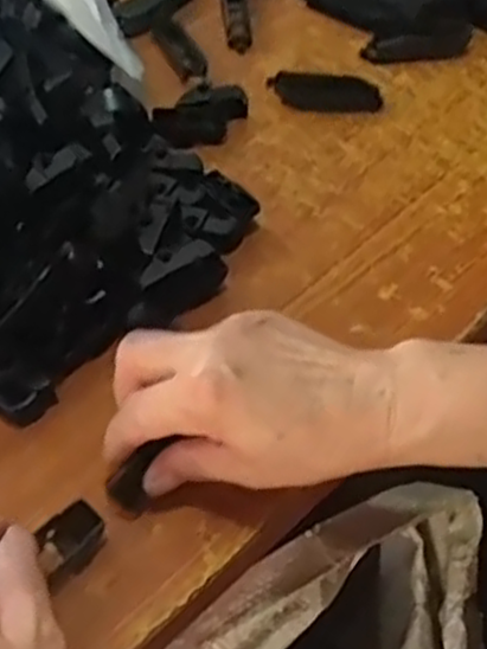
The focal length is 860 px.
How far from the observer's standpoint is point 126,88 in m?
0.57

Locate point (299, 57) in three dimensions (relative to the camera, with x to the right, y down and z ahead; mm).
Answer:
(41, -191, 636)

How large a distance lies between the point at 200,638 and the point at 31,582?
142 mm

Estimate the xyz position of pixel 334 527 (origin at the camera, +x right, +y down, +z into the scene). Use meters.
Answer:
(0.054, 0.120, 0.496)

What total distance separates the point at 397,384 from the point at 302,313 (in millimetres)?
139

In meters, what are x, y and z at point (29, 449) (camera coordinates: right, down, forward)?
(-0.111, 0.065, 0.447)

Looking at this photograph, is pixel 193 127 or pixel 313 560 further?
pixel 193 127

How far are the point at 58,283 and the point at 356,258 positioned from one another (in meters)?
0.17

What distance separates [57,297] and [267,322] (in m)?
0.13

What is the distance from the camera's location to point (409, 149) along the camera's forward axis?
566 mm

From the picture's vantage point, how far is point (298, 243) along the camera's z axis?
0.52 m

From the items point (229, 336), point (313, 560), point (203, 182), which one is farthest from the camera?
point (203, 182)

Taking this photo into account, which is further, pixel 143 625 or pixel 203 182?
pixel 203 182

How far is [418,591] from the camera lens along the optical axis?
54.7cm

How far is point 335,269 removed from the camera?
19.96 inches

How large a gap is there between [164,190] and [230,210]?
4.2 centimetres

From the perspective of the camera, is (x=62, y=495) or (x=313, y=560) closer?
(x=62, y=495)

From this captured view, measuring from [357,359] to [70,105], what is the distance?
0.846 ft

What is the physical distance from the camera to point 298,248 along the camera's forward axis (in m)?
0.52

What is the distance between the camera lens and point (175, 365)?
386 millimetres

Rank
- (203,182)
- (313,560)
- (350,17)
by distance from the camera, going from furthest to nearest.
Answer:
(350,17) → (203,182) → (313,560)

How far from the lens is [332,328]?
0.49m

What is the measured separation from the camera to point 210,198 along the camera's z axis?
1.720ft
